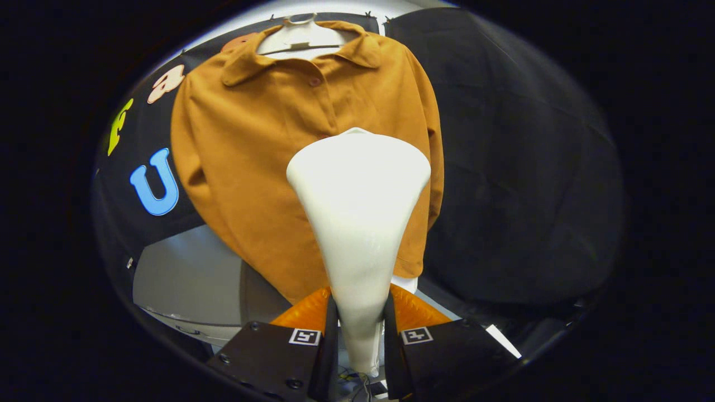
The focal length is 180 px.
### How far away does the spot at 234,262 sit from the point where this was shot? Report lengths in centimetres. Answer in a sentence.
The spot at 234,262 is at a depth of 24.7 cm.

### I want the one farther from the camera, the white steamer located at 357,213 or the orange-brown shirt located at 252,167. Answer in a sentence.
Between the white steamer located at 357,213 and the orange-brown shirt located at 252,167, the object deeper in the scene is the orange-brown shirt.

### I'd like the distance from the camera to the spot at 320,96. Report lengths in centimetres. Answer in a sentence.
The spot at 320,96 is at a depth of 19.0 cm.

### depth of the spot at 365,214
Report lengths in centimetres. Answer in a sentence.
The distance between the lens and the spot at 365,214 is 9.8 cm.

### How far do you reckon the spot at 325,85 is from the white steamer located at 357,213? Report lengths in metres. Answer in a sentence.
Measured in 3D, the distance from the spot at 325,85 to the white steamer located at 357,213 is 0.209 m.

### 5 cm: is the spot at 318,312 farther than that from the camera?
Yes.

